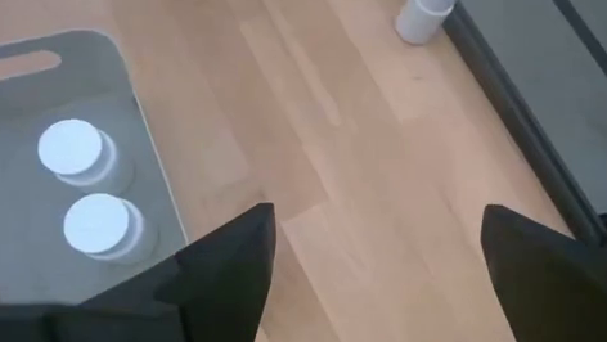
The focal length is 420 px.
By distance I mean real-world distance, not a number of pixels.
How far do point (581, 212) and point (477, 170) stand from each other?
0.10 meters

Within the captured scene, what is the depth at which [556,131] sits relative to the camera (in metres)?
1.41

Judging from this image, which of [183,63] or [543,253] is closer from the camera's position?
[543,253]

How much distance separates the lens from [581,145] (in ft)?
4.63

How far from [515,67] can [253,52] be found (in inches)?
54.37

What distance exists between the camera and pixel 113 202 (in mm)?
267

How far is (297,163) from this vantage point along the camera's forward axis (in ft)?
1.19

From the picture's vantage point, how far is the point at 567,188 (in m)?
0.37

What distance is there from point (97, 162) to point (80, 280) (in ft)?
0.33

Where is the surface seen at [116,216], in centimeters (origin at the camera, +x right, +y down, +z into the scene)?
(-11.3, 2.8, 26.4)

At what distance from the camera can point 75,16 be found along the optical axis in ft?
1.22

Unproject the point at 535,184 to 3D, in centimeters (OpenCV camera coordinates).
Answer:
(22.6, 1.3, 38.7)

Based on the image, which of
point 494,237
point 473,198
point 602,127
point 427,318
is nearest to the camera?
point 494,237

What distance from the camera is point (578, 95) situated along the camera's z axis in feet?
4.81

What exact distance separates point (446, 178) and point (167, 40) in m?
0.28

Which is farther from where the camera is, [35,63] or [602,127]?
[602,127]

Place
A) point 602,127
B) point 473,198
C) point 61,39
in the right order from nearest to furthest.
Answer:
point 61,39
point 473,198
point 602,127

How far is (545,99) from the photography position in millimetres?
1443

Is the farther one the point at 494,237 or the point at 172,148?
the point at 172,148

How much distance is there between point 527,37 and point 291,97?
4.877 feet

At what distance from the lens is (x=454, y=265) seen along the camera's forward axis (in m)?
0.36

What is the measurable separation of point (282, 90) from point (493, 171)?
0.699 feet

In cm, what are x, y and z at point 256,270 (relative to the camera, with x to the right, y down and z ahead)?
(-1.0, 2.2, 9.2)
